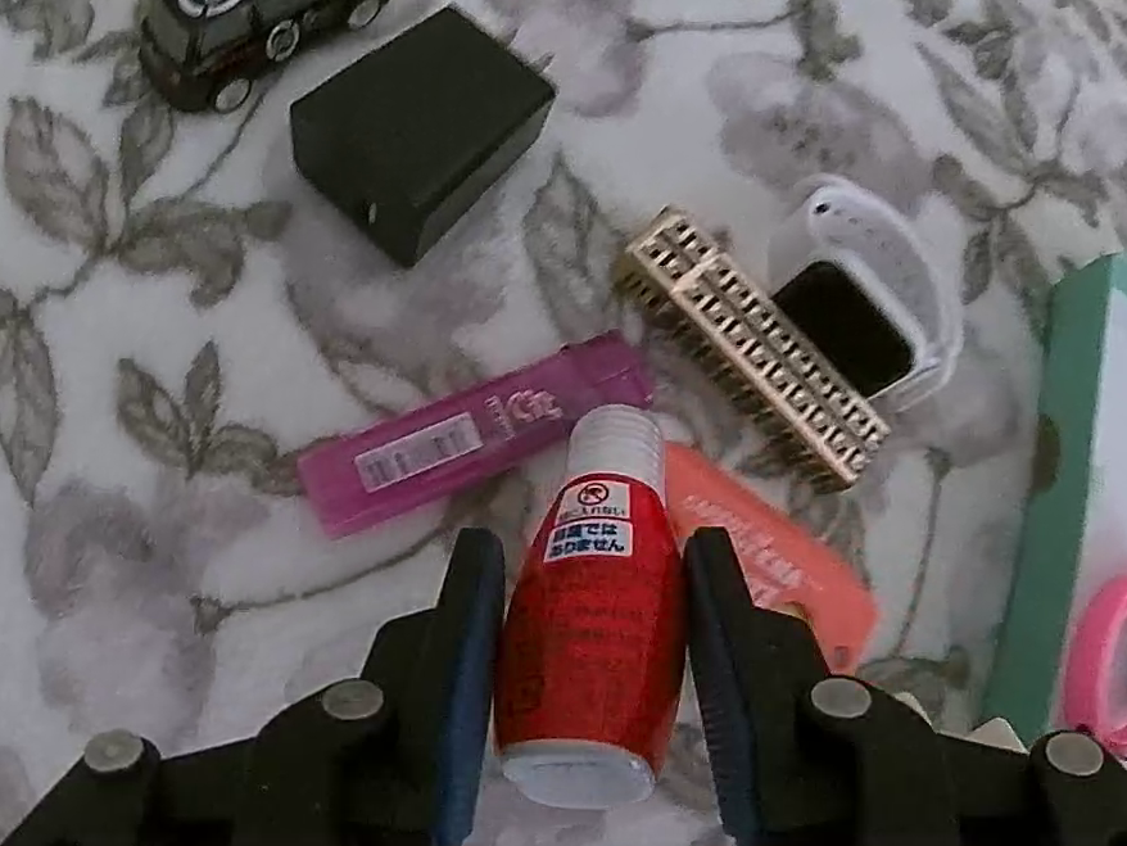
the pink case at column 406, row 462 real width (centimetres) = 1.9
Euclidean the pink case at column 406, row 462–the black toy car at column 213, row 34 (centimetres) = 11.3
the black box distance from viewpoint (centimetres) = 16.5
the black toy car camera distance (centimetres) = 16.6
